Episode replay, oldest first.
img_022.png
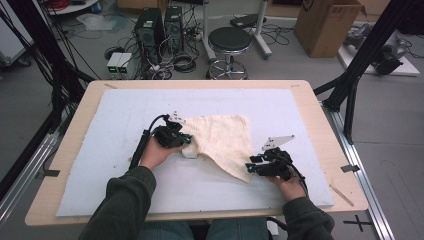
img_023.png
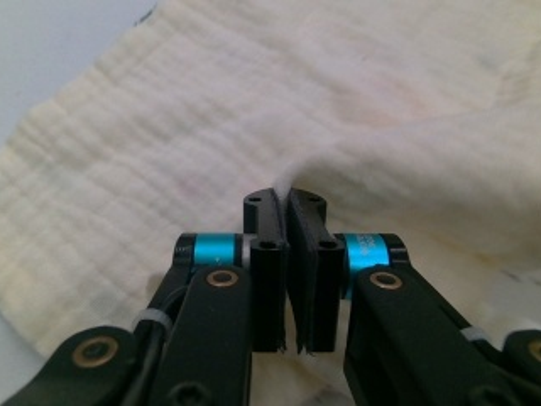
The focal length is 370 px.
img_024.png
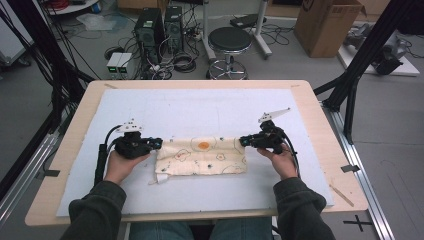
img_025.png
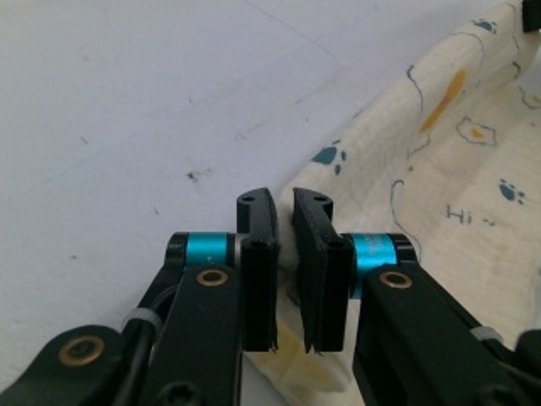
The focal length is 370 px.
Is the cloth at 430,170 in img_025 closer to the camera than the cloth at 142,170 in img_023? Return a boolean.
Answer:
False
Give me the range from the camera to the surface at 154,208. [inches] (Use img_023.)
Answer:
5.2
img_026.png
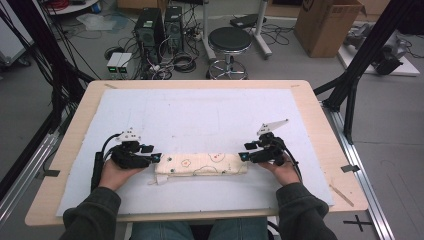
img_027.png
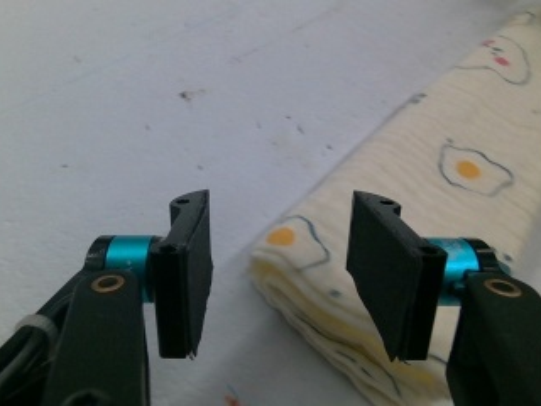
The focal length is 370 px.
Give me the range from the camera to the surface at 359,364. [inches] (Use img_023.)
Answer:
2.9
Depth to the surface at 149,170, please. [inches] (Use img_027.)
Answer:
6.0
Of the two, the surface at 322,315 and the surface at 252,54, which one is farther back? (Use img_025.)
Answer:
surface at 252,54
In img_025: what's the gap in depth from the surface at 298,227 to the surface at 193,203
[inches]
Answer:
2.8
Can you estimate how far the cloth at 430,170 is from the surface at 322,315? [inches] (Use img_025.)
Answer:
6.7
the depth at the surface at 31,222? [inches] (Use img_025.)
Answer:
5.7
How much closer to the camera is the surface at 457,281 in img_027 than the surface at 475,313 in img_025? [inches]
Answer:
3.8
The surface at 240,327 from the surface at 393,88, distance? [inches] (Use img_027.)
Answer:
6.5
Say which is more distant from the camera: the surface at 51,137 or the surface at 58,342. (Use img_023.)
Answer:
surface at 51,137
